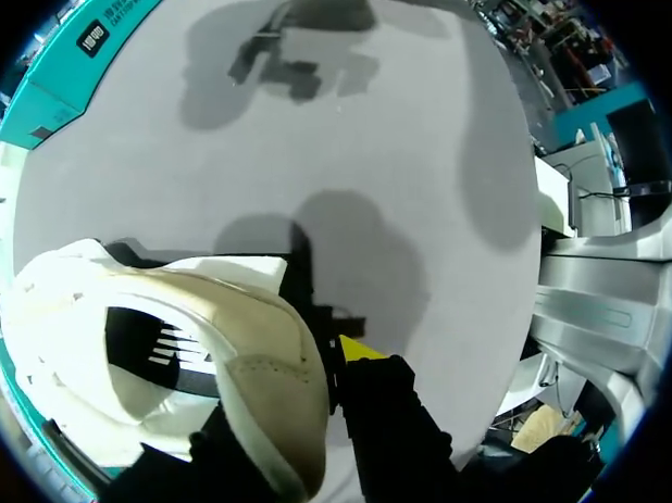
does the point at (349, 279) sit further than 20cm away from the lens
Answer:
No.
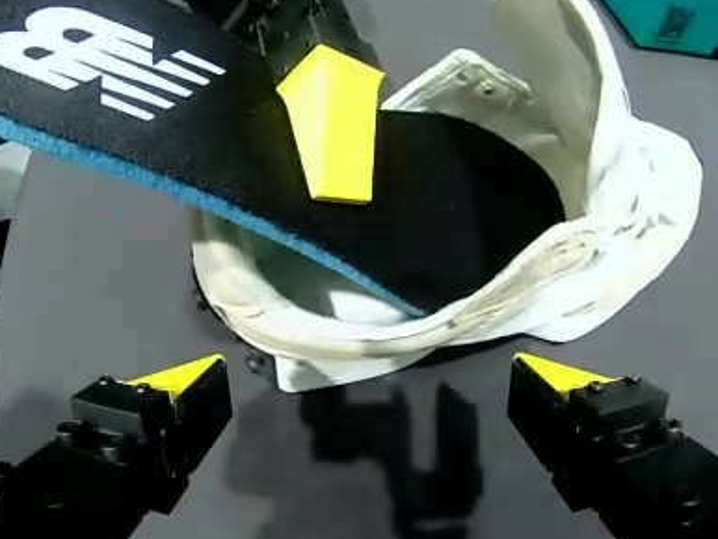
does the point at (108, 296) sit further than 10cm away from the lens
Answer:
Yes.
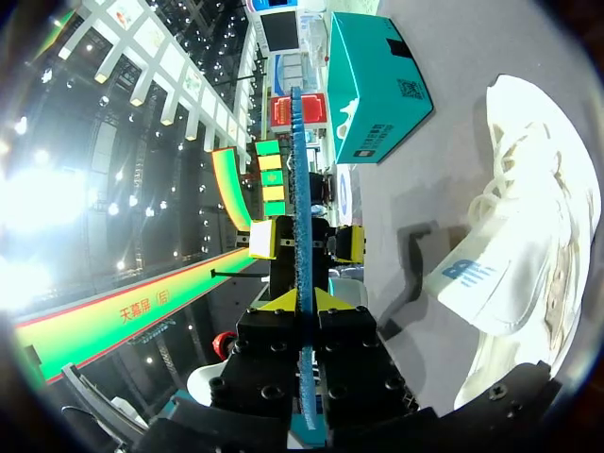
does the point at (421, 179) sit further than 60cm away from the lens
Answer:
No.
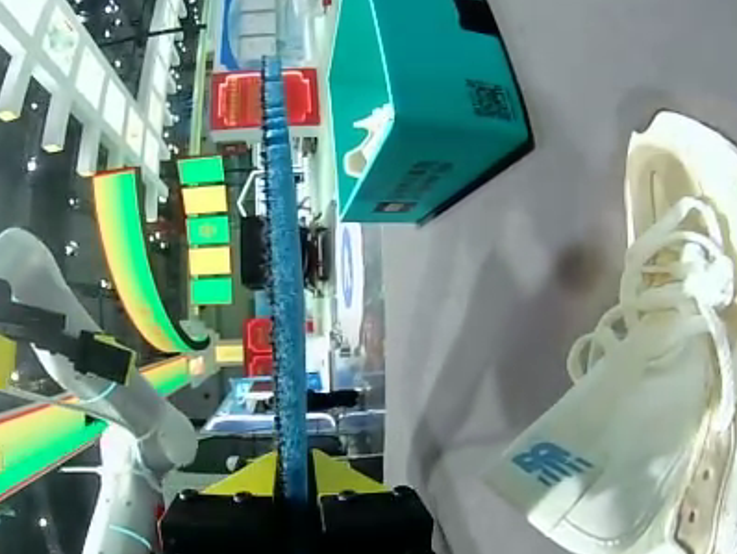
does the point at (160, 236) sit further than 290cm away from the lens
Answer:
Yes.
